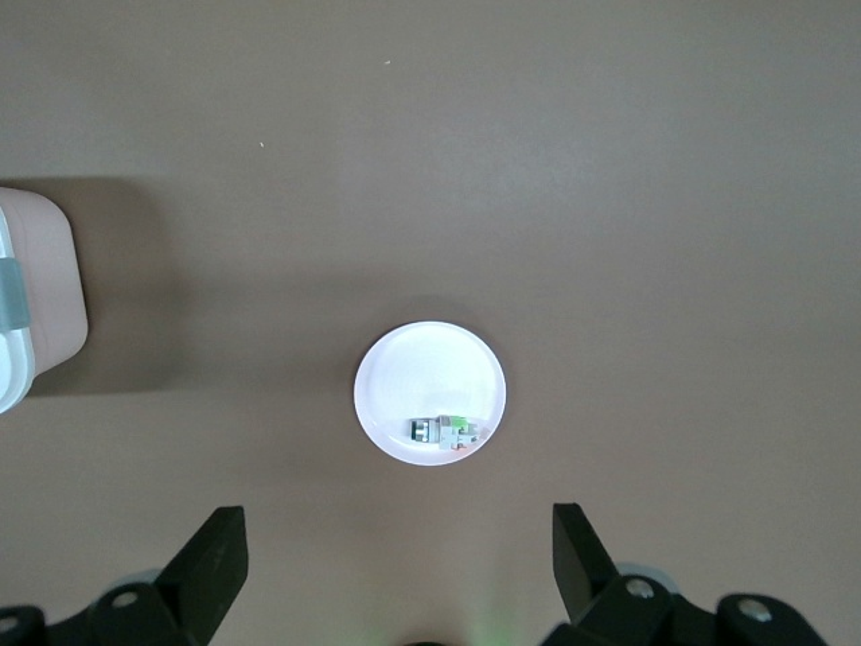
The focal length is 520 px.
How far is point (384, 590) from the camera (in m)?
0.707
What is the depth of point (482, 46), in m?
0.568
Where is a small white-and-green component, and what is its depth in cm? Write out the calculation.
Pixel: (452, 431)
Edges: (410, 432), (478, 432)
Apparent size = 478 - 410 = 68 px
Actual size ~ 8.3 cm
Distance = focal length * actual size / apparent size = 520 * 8.3 / 68 = 63.5 cm
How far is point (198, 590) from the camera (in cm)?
11.9
